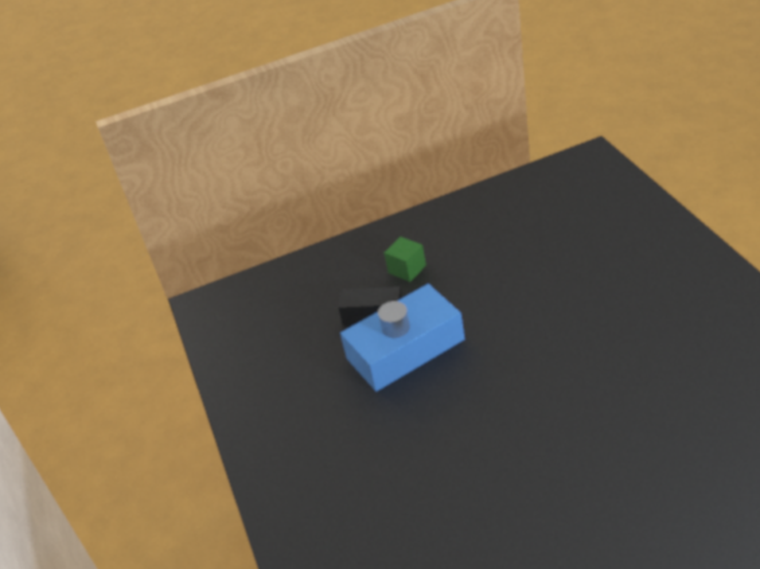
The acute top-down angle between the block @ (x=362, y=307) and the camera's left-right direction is 5°.
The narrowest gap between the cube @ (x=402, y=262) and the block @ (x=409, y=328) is 6 centimeters.
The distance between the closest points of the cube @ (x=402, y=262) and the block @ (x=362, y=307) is 4 centimeters.
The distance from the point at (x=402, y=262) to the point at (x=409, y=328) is 13 centimeters.
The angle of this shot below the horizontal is 42°.
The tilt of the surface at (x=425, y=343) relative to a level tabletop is 90°.
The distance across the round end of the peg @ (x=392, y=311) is 3 centimeters.
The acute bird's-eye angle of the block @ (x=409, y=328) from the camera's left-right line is 32°.
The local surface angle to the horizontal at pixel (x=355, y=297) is 0°.
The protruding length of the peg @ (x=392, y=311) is 3 centimeters.
